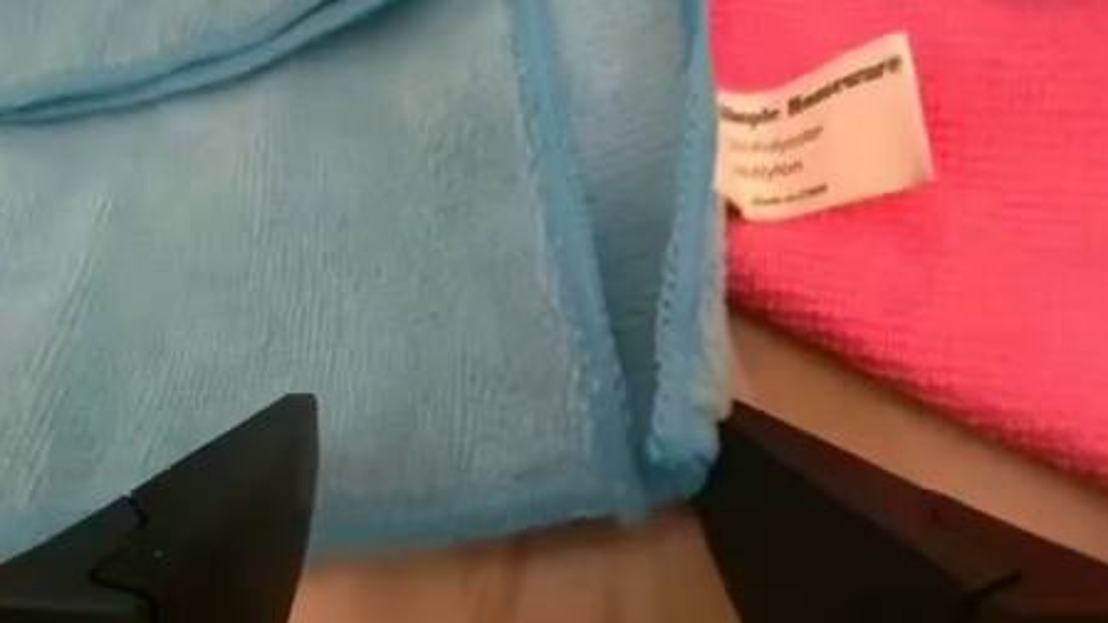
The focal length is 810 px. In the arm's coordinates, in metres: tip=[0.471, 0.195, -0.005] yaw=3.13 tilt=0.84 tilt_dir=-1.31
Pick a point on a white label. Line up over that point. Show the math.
White label: pixel (819, 127)
Going straight down, the gripper lands at: (521, 423)
Error right in the picture ≈ 0.045 m
Error up in the picture ≈ 0.037 m
Picture right, in the arm's axes = (cos(yaw), sin(yaw)) = (cos(3.13), sin(3.13)) = (-1.000, 0.012)
Picture up, in the arm's axes = (-sin(yaw), cos(yaw)) = (-0.012, -1.000)
Move = error right * picture right + error up * picture up = 0.045 * (-1.000, 0.012) + 0.037 * (-0.012, -1.000) = (-0.045, -0.036) m
Goal = tip + move = (0.471, 0.195) + (-0.045, -0.036) = (0.426, 0.159) m
Distance to move = sqrt((-0.045)^2 + (-0.036)^2) = 0.058 m
Lined up before the move (within 0.02 m)? 0.058 >= 0.02, so no
